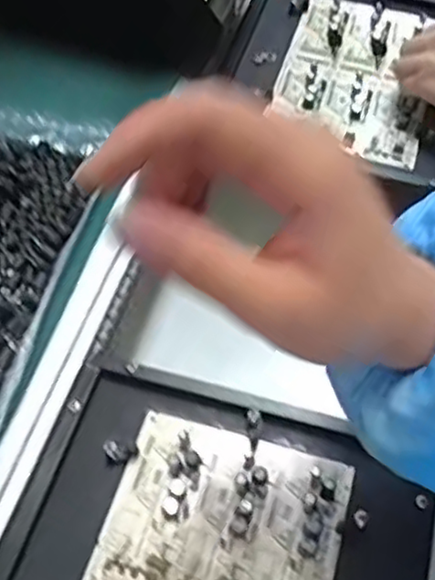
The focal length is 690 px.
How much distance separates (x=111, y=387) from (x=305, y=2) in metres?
0.434

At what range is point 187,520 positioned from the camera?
0.409 metres

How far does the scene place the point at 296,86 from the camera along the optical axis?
612mm

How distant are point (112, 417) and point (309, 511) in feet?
0.446

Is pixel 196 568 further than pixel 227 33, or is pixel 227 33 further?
pixel 227 33

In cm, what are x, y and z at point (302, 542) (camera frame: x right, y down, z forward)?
(4.9, 14.7, 39.8)

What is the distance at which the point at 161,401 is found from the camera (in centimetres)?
45.1

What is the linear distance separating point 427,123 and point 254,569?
38.8 cm

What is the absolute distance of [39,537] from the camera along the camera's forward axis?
0.408 meters

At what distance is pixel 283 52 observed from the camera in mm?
633

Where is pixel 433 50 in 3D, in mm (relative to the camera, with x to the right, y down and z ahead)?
(168, -186, 527)

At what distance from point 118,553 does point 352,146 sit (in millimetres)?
364

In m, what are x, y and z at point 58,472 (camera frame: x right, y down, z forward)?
(-0.096, 0.111, 0.426)

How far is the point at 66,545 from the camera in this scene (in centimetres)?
40.3

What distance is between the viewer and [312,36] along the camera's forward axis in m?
0.645

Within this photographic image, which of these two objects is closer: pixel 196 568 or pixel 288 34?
pixel 196 568

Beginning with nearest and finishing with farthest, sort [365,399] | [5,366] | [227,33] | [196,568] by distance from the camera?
[365,399] → [196,568] → [5,366] → [227,33]

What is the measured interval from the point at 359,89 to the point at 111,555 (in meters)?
0.429

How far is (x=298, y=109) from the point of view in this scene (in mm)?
600

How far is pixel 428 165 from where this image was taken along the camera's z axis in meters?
0.560

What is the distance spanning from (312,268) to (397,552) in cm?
24.2

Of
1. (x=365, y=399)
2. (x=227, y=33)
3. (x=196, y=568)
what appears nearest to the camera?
(x=365, y=399)

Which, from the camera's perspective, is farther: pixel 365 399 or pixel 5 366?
pixel 5 366
